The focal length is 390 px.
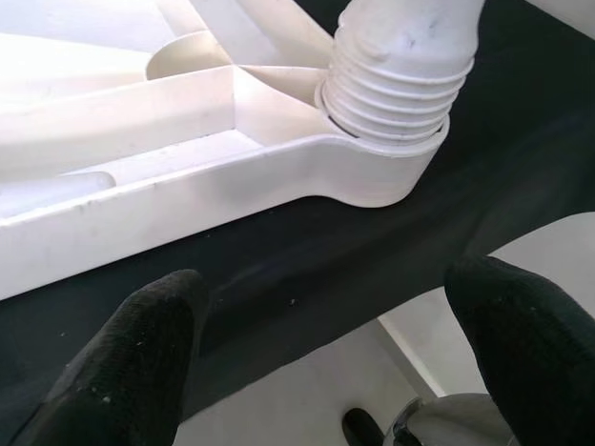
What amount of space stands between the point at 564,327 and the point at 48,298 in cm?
19.1

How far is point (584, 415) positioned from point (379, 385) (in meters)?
0.838

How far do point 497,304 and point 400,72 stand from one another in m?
0.105

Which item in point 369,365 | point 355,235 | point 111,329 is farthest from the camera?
point 369,365

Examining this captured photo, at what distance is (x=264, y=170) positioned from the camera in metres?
0.183

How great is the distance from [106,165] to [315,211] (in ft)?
0.395

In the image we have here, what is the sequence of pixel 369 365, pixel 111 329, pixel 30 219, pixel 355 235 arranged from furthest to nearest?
pixel 369 365 → pixel 355 235 → pixel 30 219 → pixel 111 329

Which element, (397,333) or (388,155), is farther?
(397,333)

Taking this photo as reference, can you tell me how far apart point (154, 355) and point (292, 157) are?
5.01 inches

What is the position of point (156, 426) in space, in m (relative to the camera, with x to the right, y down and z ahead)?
(-0.025, 0.036, 0.069)

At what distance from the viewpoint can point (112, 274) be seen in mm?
176

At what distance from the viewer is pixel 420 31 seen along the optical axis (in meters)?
0.150

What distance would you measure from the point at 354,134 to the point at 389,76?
37mm

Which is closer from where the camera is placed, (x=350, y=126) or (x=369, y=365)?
(x=350, y=126)

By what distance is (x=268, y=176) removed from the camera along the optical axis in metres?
0.188

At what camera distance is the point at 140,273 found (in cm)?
18.1

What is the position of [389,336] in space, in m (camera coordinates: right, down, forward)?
(0.203, 0.252, 0.858)

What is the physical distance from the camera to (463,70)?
0.526 ft

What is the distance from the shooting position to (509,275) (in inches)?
3.20

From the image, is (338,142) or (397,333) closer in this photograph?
(338,142)

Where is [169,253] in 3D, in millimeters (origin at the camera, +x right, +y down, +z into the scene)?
(-63, 15, 192)

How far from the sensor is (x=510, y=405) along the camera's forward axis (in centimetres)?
7.5

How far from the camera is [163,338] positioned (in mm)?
75
